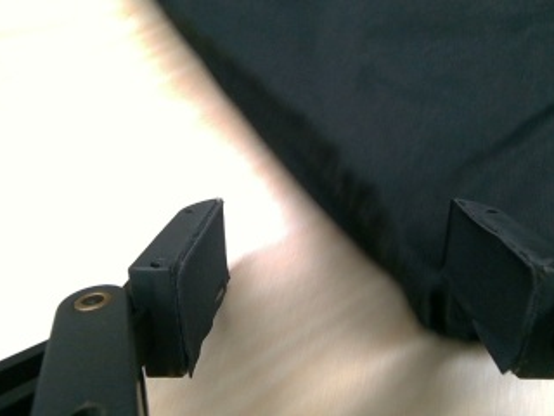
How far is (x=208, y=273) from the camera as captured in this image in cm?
9.1

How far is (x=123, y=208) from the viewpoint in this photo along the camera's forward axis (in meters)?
0.159

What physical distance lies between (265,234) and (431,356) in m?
0.078

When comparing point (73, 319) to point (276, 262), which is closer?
point (73, 319)

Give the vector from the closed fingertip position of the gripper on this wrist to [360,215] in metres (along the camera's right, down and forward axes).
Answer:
(0.013, -0.005, 0.024)

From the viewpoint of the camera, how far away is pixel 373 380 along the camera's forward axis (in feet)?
0.438

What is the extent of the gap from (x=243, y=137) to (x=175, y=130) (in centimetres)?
3.0

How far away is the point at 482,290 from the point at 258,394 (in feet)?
0.290

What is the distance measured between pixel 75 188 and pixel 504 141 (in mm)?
183

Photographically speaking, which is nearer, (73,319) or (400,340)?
(73,319)

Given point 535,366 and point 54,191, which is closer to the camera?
point 535,366

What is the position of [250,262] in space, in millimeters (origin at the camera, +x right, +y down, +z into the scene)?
(-10, 22, 150)

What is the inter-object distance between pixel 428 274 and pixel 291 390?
0.063m

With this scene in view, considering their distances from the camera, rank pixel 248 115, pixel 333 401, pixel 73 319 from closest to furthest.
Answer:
1. pixel 73 319
2. pixel 333 401
3. pixel 248 115

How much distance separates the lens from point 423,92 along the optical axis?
16.6 cm

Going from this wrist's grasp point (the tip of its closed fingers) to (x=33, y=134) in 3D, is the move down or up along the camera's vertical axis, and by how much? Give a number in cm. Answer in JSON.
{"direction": "up", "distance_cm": 4.0}

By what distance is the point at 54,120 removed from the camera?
0.175 meters

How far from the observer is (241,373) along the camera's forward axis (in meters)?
0.136

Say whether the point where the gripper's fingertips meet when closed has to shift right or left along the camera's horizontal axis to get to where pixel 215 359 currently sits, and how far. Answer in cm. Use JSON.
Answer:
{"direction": "left", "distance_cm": 4.0}

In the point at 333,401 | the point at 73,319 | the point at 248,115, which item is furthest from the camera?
the point at 248,115

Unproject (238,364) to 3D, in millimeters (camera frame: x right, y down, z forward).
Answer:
(-14, 57, 137)

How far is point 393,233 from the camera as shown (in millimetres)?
129

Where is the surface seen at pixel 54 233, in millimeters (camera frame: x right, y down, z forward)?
(-88, 10, 156)

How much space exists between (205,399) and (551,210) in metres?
0.147

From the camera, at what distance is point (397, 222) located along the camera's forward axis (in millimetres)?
131

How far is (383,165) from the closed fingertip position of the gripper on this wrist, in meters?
0.045

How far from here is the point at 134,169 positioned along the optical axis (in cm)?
16.6
